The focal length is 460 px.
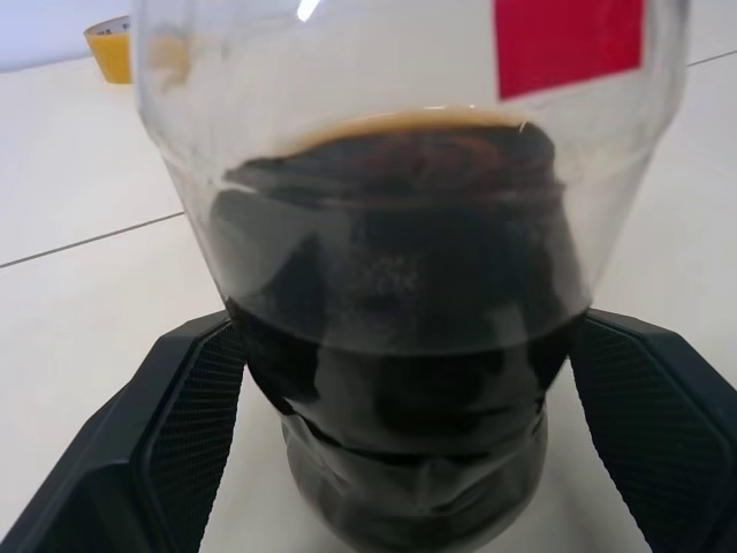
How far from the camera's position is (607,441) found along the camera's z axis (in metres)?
0.07

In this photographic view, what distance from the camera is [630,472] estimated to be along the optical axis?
0.07 m

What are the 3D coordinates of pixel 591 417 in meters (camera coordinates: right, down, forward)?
(0.040, 0.025, 0.081)

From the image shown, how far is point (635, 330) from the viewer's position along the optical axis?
0.260 ft

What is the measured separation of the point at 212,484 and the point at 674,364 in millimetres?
78

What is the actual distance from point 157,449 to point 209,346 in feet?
0.07

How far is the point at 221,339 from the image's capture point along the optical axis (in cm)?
8.0

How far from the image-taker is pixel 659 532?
0.06 m

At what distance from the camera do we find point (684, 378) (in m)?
0.07

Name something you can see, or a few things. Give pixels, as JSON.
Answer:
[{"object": "drink", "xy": [404, 380]}, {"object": "red label", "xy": [568, 44]}]

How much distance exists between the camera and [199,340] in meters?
0.07

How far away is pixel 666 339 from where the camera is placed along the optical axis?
7.8 cm

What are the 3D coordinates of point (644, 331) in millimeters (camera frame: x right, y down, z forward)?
(48, 9, 79)
